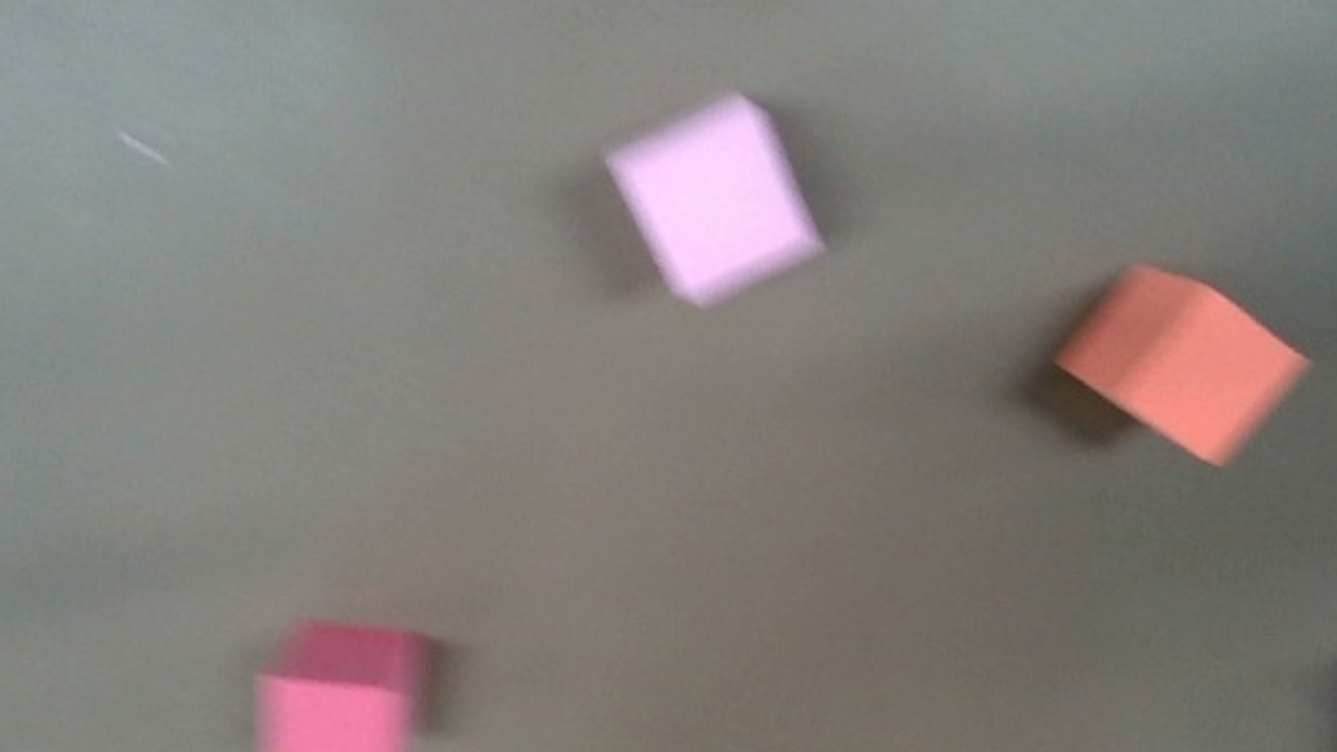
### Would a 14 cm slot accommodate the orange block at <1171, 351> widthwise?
yes

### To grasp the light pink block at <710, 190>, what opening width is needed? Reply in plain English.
I'd estimate 6.4 cm.

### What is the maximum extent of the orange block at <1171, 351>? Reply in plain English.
I'd guess 8.8 cm.

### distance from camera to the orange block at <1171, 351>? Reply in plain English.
45.2 cm or so.

